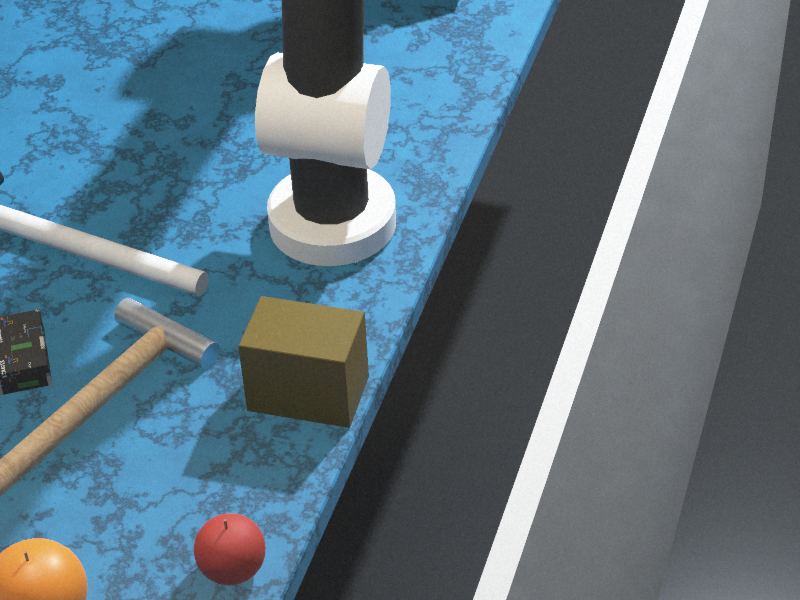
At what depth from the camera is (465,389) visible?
2.699 meters

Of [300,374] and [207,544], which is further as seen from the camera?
[300,374]

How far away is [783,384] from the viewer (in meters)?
2.684

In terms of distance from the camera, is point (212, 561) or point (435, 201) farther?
point (435, 201)

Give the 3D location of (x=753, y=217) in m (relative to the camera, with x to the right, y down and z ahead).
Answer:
(0.581, -0.135, 2.856)

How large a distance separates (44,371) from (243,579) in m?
0.318

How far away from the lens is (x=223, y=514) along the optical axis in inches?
56.94

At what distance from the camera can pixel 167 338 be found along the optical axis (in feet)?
5.381

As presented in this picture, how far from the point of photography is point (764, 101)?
2576 millimetres

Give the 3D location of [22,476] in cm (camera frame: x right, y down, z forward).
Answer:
(-33.4, 15.6, 153.7)

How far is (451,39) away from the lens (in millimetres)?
2017

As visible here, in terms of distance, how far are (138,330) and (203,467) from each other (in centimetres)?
17.9

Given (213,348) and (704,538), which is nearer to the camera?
(213,348)

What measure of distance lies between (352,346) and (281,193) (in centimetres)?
28.6

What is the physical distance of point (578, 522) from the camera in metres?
1.380

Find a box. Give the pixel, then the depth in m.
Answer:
(304, 361), 1.531 m

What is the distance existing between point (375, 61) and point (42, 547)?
0.803 m

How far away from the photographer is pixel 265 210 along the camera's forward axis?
5.920 ft
